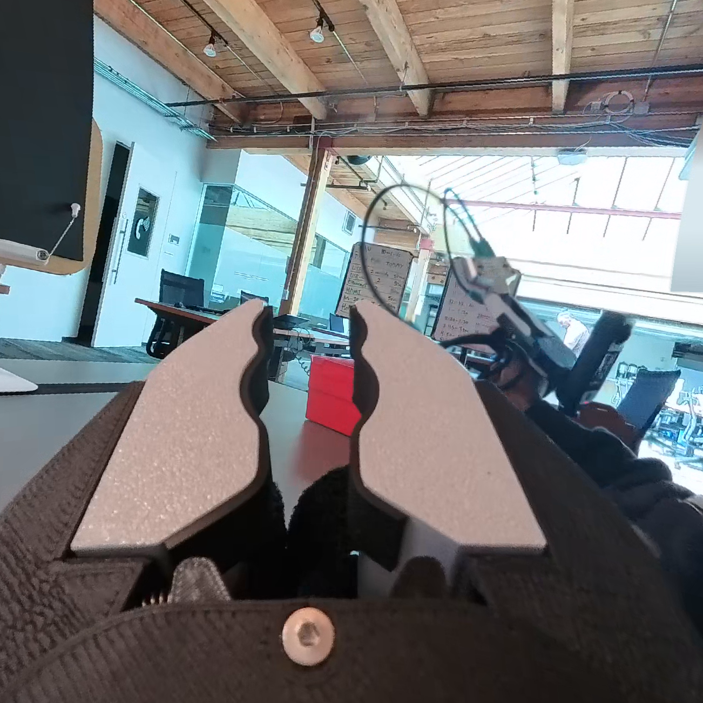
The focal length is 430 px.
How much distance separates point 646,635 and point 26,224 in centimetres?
62.2

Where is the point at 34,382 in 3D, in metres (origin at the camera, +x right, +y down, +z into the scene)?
(-0.411, 0.038, 0.521)

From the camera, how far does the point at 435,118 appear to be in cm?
459.3

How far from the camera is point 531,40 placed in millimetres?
3584

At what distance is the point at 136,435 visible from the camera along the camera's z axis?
7.8 centimetres

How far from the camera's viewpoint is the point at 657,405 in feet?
6.704

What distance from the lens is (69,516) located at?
64mm

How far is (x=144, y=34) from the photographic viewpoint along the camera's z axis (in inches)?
159.21

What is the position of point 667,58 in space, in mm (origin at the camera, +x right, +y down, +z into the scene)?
(2407, -2294, 3551)

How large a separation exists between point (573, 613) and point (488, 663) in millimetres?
16

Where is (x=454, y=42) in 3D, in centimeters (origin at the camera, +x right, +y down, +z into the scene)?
(84.6, -267.2, 374.7)

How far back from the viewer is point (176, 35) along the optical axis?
170.21 inches

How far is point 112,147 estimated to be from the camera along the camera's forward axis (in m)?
4.626

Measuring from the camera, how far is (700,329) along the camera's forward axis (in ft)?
17.529
